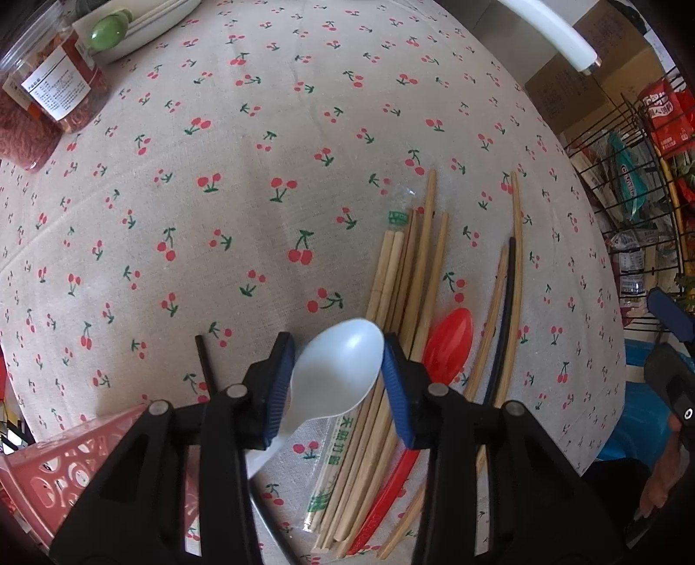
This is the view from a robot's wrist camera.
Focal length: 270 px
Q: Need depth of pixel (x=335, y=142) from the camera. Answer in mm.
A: About 142 millimetres.
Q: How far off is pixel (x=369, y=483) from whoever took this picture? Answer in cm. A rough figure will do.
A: About 11 centimetres.
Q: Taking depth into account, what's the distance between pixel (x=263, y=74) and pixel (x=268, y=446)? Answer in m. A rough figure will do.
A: About 0.20 metres.
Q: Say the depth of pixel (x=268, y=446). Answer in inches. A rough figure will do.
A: About 3 inches.
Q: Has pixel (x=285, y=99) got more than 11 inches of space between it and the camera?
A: No.
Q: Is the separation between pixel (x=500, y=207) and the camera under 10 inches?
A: Yes.
